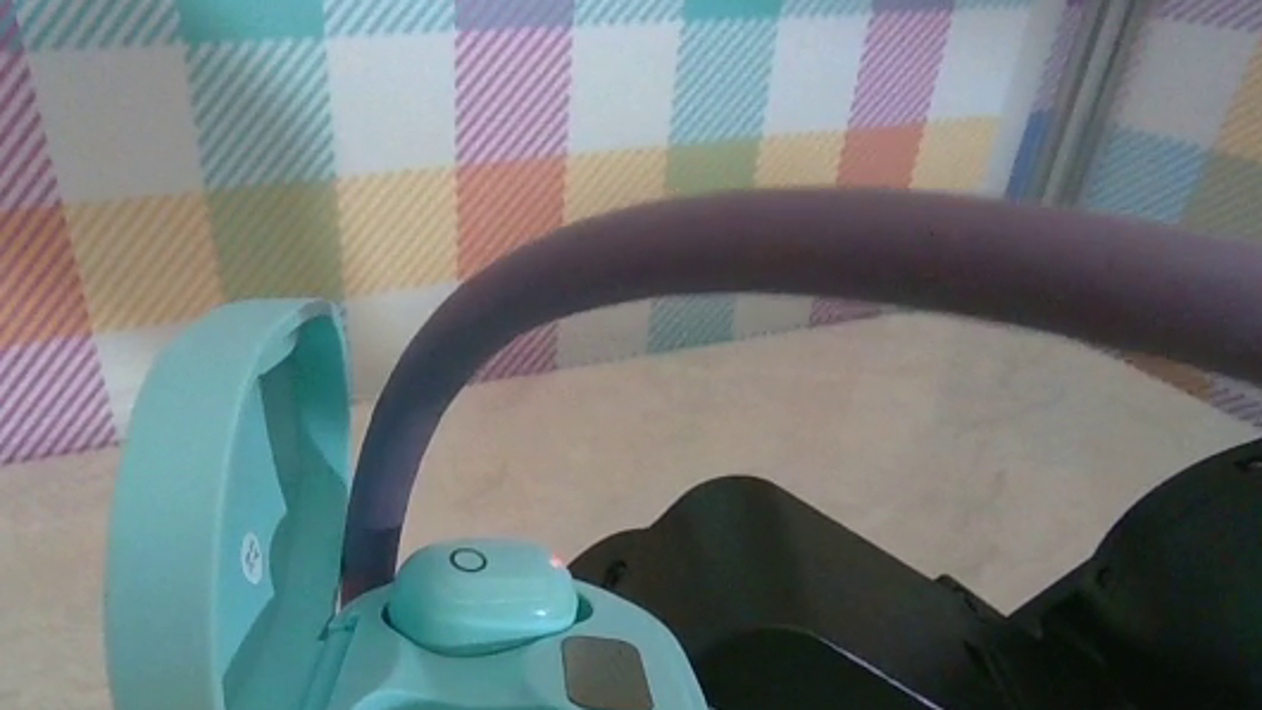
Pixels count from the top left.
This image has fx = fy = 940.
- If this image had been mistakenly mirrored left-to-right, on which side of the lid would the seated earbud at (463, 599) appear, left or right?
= left
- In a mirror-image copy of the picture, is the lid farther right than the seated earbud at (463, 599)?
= yes
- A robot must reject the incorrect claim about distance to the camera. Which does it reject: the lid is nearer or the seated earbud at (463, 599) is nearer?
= the seated earbud is nearer
